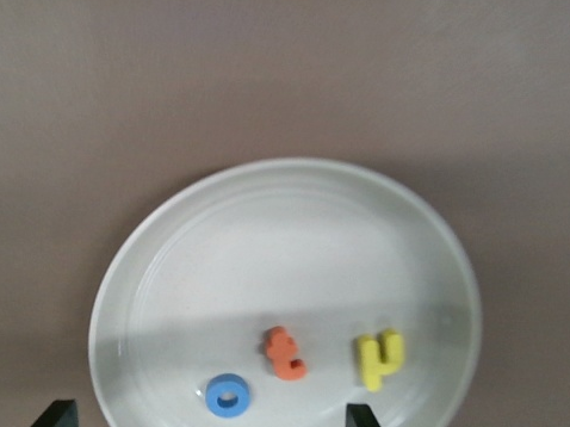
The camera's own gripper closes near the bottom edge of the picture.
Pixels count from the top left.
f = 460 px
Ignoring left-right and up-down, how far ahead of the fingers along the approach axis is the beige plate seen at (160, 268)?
78 millimeters more.
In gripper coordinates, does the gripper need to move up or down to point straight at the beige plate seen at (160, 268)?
The gripper should go up.
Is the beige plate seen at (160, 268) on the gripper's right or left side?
Looks like left.
